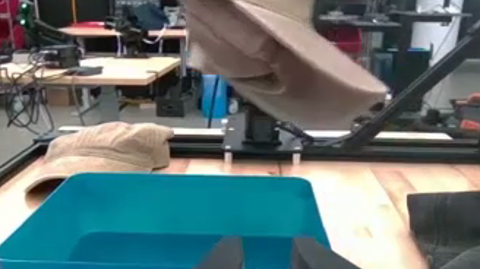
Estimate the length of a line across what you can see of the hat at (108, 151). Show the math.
Physical span ≈ 20.0 cm
Edge pixels: (39, 169), (171, 136)
Span in pixels = sqrt((171 - 39)^2 + (169 - 136)^2) = 136 px
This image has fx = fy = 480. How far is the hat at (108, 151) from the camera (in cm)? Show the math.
Distance = focal length * physical span / span in pixels = 480 * 20.0 / 136 = 70.6 cm
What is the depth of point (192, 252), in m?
0.491
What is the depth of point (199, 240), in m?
0.514
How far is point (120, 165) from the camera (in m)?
0.659
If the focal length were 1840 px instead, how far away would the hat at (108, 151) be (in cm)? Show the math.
Distance = focal length * physical span / span in pixels = 1840 * 20.0 / 136 = 270.6 cm
